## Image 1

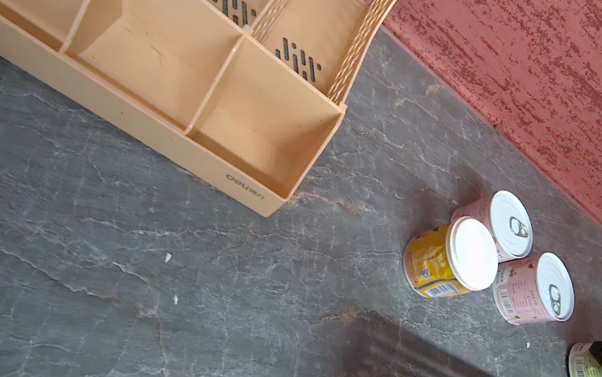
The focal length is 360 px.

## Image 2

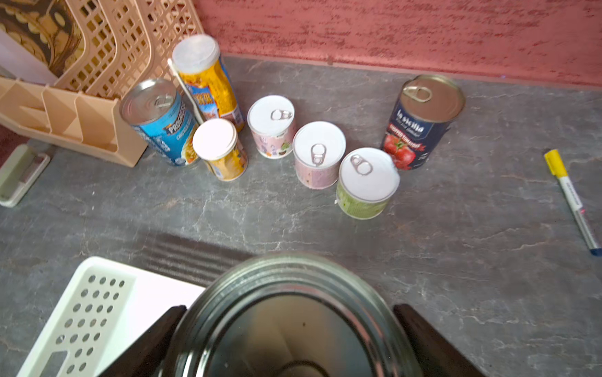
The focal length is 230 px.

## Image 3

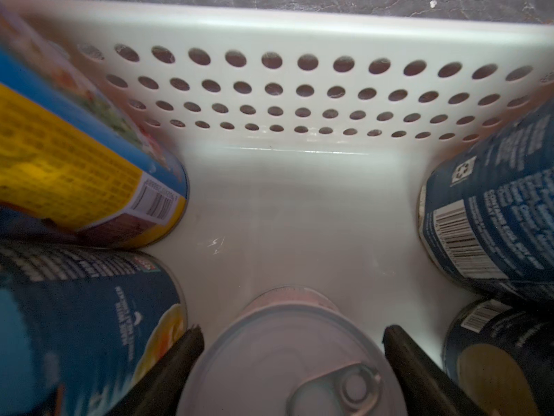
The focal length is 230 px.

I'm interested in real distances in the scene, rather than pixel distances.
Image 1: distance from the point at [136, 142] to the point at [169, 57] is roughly 2.6 in
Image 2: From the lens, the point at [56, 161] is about 16.9 in away.
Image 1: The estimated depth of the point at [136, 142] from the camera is 12.0 in.
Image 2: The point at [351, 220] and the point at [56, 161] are 22.7 in apart.
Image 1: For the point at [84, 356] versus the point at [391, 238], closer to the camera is the point at [84, 356].
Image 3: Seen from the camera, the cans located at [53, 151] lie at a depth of 2.7 in.
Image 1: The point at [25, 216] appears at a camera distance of 10.4 in.
